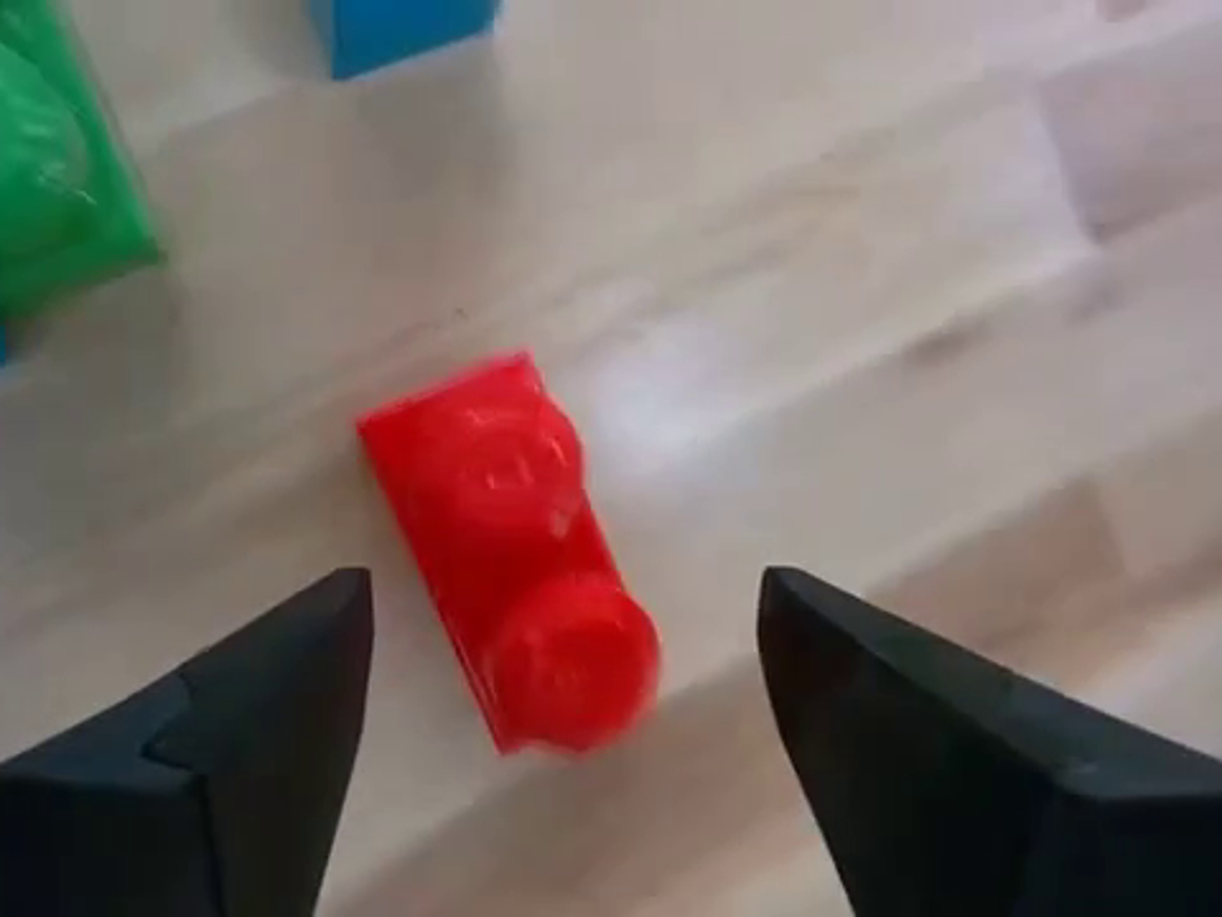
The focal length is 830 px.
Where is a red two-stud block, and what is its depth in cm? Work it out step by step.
Pixel: (507, 551)
Endpoints: (444, 386), (605, 744)
Apparent size = √((605 − 444)² + (744 − 386)²) = 393 px
Actual size ≈ 5.9 cm
Distance from the camera = focal length × actual size / apparent size = 830 × 5.9 / 393 = 12.5 cm
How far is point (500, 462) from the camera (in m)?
0.118
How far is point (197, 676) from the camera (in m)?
0.073
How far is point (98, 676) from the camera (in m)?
0.144
